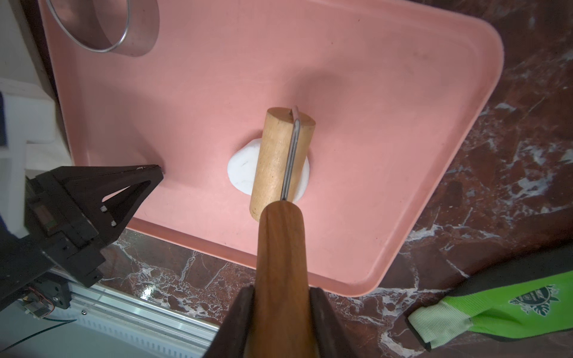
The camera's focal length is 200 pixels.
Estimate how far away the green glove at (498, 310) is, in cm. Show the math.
True span ≈ 8.7 cm
Edges: (486, 268), (507, 339)
Apparent span = √((507 − 486)² + (339 − 268)²) = 74 px
Depth = focal length × true span ÷ apparent span = 200 × 8.7 ÷ 74 = 23.5 cm
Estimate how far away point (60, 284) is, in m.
0.346
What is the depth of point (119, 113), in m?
0.217
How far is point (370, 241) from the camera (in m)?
0.229
